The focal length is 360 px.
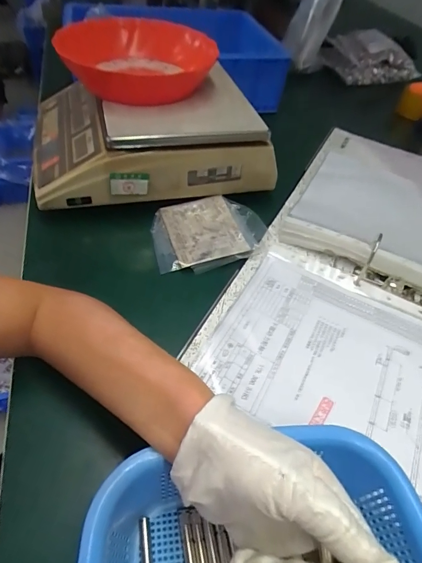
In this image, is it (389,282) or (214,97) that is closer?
(389,282)

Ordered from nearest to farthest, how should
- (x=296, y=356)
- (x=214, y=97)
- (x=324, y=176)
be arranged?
1. (x=296, y=356)
2. (x=214, y=97)
3. (x=324, y=176)

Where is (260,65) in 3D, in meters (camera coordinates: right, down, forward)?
(0.081, -0.352, 0.590)

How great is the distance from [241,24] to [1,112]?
1.055 metres

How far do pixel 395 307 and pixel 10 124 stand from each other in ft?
4.612

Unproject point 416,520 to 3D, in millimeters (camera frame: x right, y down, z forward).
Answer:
(128, 149, 226)

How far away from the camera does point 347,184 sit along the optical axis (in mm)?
547

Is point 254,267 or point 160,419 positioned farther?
point 254,267

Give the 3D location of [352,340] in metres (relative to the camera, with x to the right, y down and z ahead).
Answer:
(0.150, 0.062, 0.384)

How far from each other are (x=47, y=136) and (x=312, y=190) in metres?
0.373

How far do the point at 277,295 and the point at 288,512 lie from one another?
0.262 metres

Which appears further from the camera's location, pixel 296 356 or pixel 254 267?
pixel 254 267

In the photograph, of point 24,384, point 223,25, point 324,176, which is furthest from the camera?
point 223,25

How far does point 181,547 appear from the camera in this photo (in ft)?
0.844

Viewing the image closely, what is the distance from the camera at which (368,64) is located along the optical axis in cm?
77.1

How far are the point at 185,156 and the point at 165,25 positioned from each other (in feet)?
0.610

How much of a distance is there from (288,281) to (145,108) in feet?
0.897

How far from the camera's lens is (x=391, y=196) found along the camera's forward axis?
20.43 inches

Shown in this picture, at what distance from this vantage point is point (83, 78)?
1.404 ft

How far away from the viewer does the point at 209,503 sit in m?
0.195

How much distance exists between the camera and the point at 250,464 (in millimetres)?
180

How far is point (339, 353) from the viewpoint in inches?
14.68

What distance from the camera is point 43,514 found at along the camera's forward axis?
1.013 feet
